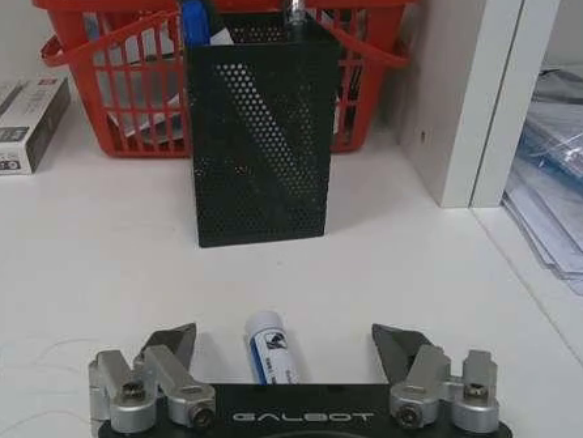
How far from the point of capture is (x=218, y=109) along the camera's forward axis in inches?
9.41

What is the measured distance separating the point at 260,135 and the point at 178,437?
0.17 m

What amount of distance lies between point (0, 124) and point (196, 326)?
250 millimetres

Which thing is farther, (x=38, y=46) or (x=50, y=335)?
(x=38, y=46)

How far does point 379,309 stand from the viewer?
0.803 ft

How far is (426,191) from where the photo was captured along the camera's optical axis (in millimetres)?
339

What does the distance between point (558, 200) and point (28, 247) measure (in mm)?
301

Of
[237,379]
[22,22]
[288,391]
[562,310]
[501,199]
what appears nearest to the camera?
[288,391]

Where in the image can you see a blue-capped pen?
(195,24)

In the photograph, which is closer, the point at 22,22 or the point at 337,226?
the point at 337,226

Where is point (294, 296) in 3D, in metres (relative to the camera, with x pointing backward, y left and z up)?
(-0.250, -0.001, -0.038)

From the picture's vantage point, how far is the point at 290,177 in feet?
0.88

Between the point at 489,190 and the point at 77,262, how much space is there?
242 millimetres

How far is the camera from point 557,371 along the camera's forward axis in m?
0.22

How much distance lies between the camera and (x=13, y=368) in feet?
0.68

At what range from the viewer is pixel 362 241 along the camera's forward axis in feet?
0.95

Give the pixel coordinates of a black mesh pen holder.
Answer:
(256,127)

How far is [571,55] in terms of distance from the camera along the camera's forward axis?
52.6cm

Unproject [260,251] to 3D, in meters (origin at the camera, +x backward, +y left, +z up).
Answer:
(-0.279, 0.017, -0.018)
